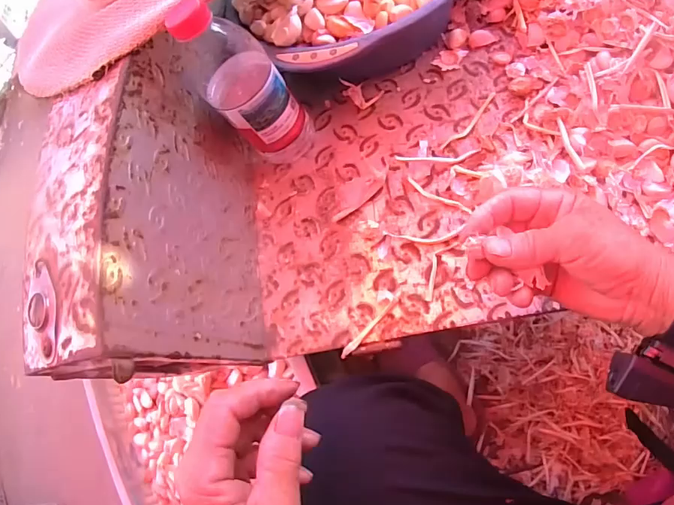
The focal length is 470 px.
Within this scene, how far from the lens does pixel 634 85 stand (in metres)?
0.363

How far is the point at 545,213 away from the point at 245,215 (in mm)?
308

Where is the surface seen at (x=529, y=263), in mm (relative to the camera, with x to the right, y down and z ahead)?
(113, 5, 257)

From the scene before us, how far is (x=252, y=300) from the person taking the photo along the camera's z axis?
1.495 feet

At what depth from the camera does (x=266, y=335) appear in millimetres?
459

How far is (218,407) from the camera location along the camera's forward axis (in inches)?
8.28

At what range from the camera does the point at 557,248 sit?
0.245 metres

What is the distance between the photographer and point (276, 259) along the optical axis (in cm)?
47.8

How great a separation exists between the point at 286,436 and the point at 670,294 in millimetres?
232

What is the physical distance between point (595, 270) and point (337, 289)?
0.839ft

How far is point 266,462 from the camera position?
0.203 metres

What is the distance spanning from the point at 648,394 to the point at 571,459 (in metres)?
0.443

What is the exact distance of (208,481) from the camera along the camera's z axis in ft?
0.625

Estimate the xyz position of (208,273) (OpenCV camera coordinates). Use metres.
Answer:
(-0.112, 0.014, 0.392)

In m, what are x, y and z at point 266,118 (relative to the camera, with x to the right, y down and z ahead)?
(-0.070, -0.123, 0.413)

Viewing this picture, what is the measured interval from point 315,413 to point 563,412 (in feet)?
1.458

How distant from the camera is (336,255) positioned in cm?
45.6
